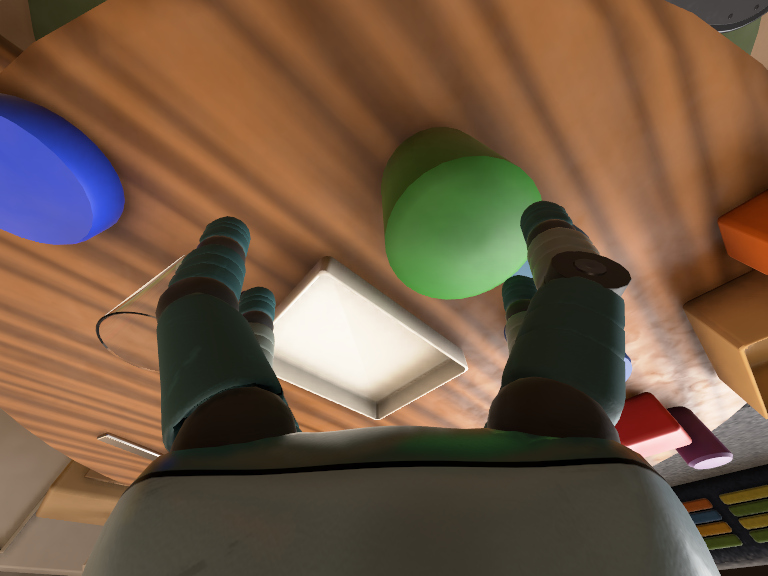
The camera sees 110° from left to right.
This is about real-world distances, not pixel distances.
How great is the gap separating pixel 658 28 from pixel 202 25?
0.933ft

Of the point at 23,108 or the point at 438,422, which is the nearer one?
the point at 23,108

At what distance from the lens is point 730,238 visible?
0.247 metres

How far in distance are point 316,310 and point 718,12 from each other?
988 millimetres

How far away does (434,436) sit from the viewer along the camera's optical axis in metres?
0.038

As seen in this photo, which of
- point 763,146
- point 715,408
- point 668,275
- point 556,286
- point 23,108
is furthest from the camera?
point 715,408

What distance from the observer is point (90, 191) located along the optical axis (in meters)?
0.193

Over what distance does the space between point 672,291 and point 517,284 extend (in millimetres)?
310

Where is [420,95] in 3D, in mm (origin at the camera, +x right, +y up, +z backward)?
(25, 133, -187)

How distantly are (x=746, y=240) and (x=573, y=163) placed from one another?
6.73 inches

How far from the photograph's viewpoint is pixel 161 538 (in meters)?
0.028

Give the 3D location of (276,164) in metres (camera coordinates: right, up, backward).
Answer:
(-0.084, 0.097, -0.212)

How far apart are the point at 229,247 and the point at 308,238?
0.524ft

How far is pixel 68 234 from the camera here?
21.0 centimetres

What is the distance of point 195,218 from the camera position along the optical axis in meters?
0.237

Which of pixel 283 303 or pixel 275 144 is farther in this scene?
pixel 283 303

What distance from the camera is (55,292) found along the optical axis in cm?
28.3

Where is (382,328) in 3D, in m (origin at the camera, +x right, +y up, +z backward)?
(-0.002, -0.048, -0.320)

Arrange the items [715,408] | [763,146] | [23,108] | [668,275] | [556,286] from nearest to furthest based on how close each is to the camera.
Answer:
1. [556,286]
2. [23,108]
3. [763,146]
4. [668,275]
5. [715,408]

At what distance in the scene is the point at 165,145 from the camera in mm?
202

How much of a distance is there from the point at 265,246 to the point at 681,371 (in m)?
0.586

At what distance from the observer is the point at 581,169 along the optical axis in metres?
0.219

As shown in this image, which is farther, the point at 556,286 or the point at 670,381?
the point at 670,381
